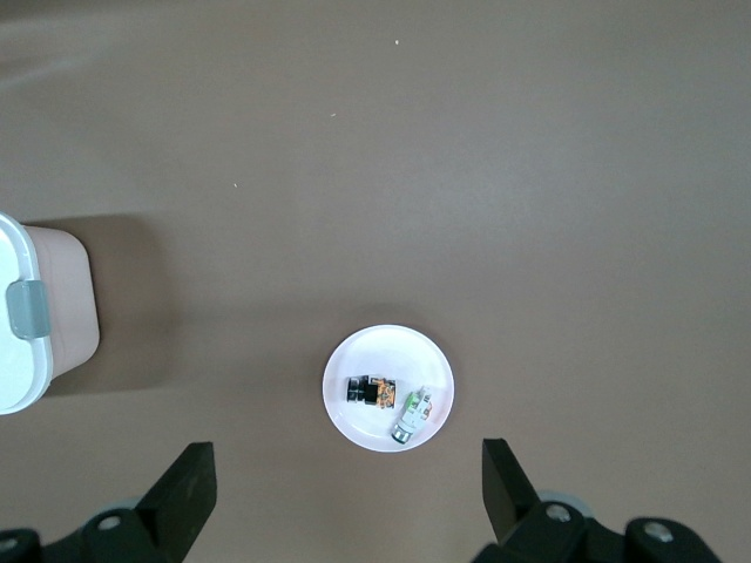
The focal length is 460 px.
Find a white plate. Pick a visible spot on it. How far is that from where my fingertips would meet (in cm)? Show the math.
Where the fingertips would meet: pixel (348, 448), depth ≈ 16.4 cm
White plate: pixel (351, 413), depth ≈ 65.6 cm
Forward = object depth − fingertip depth = 65.6 − 16.4 = 49.2 cm
Right of the fingertips ≈ -2.7 cm
Down from the fingertips ≈ 12.8 cm
Distance = √(forward² + right² + down²) = √(49.2² + (-2.7)² + 12.8²) = 50.9 cm
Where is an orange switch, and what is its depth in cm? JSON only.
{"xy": [371, 391], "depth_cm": 63.2}
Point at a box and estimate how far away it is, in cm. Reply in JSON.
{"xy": [36, 318], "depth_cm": 50.7}
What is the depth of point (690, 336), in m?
0.64
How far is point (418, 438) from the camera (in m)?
0.64
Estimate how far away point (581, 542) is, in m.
0.10
